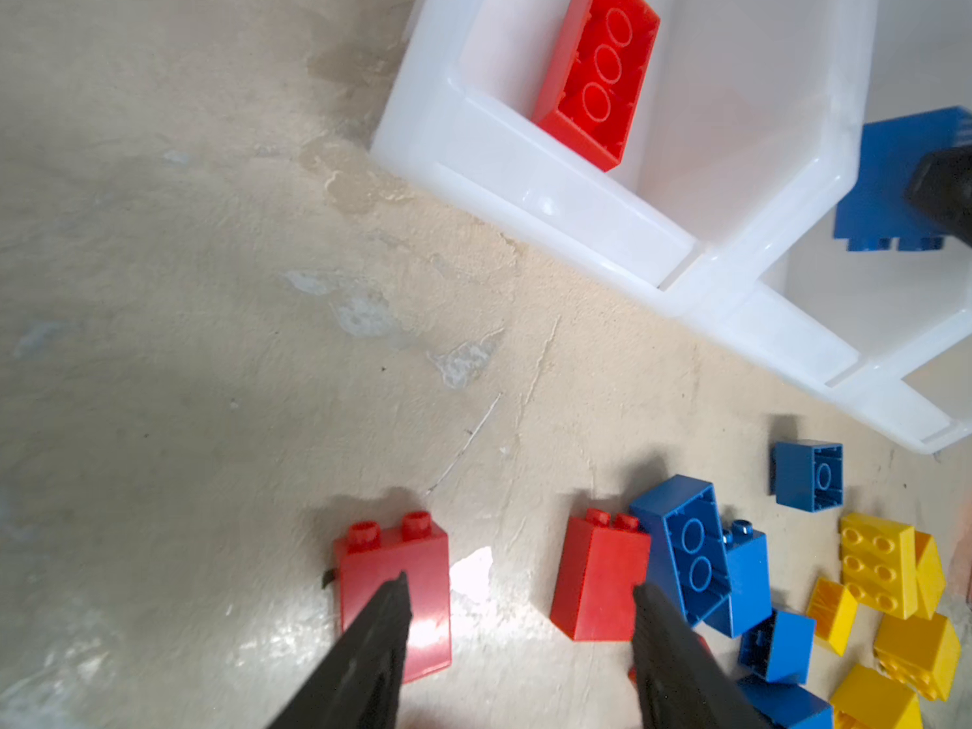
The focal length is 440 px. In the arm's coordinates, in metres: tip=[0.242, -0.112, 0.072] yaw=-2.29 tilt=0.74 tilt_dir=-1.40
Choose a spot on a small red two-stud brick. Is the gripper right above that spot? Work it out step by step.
Small red two-stud brick: at (386, 549)
Spot straight below the gripper: (440, 547)
Gap right in the picture ≈ -0.016 m
Gap up in the picture ≈ 0.002 m
Picture right, in the arm's axes = (cos(yaw), sin(yaw)) = (cos(-2.29), sin(-2.29)) = (-0.659, -0.752)
Picture up, in the arm's axes = (-sin(yaw), cos(yaw)) = (0.752, -0.659)
Move = gap right * picture right + gap up * picture up = -0.016 * (-0.659, -0.752) + 0.002 * (0.752, -0.659) = (0.012, 0.011) m
New position = tip + move = (0.242, -0.112) + (0.012, 0.011) = (0.254, -0.101) m
Length of the move = sqrt(0.012^2 + 0.011^2) = 0.016 m
Lined up (within 0.02 m)? 0.016 < 0.02, so yes
